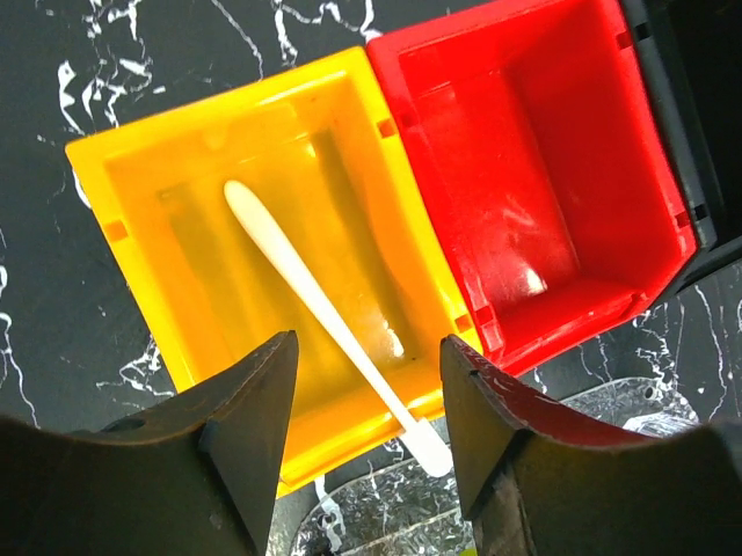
The toothbrush at pixel 421,439, relative to the gripper: left side or right side? -> right
